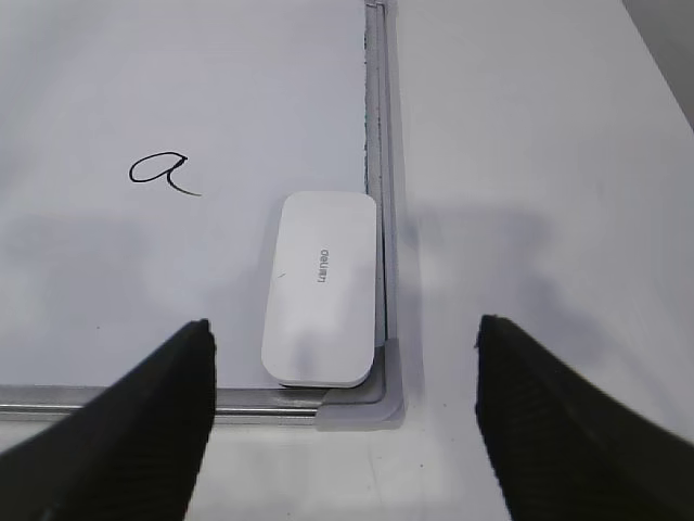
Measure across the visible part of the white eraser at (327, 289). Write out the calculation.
Physical size ≈ 5.9 cm
Endpoints: (270, 287), (374, 291)
Size in pixels = √((374 − 270)² + (291 − 287)²) = 104 px
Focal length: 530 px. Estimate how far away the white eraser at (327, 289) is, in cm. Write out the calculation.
Distance = focal length × physical size / size in pixels = 530 × 5.9 / 104 = 30.1 cm
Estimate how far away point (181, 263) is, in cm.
35.4
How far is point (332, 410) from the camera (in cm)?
28.4
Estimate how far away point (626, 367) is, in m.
0.316
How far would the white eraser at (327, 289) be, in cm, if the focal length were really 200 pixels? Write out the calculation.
Distance = focal length × physical size / size in pixels = 200 × 5.9 / 104 = 11.3 cm
